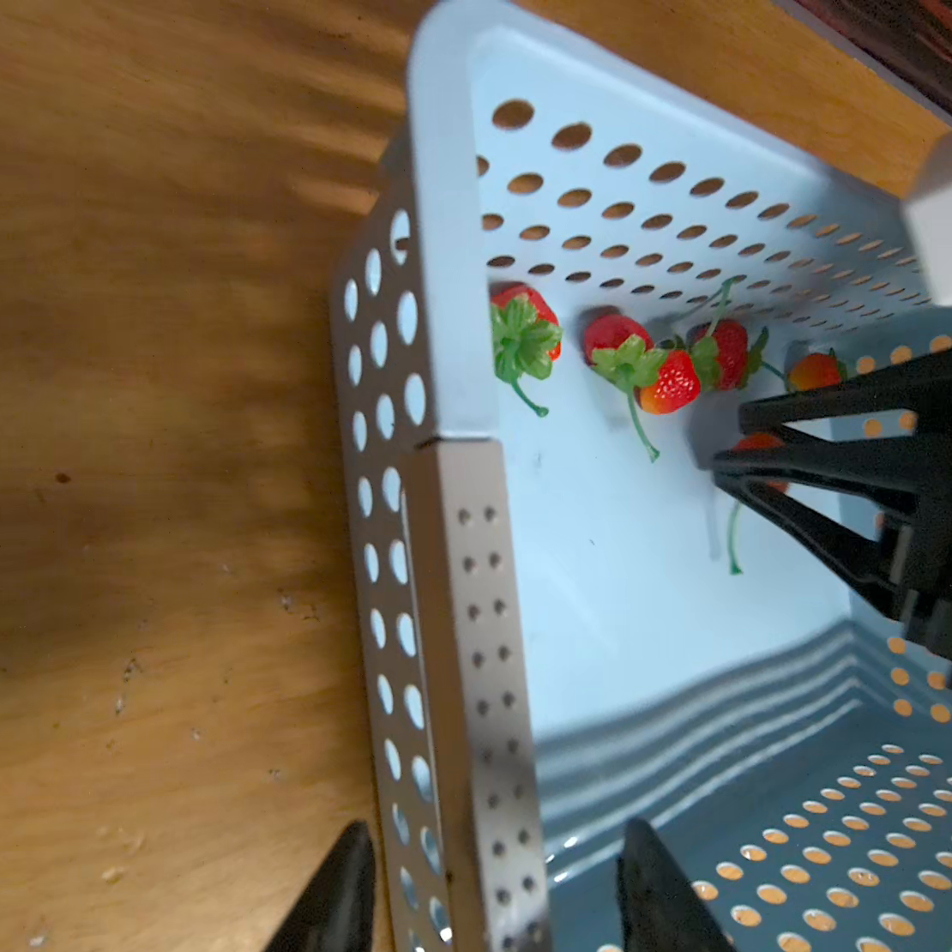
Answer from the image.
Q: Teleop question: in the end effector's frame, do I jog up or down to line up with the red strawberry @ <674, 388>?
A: Up.
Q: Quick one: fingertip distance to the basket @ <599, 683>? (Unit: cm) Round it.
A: Roughly 12cm.
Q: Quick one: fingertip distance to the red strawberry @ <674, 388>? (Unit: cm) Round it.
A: Roughly 16cm.
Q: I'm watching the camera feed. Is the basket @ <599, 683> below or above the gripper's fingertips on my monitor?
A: Above.
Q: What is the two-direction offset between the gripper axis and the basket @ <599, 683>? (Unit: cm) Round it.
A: 4cm right / 6cm down.
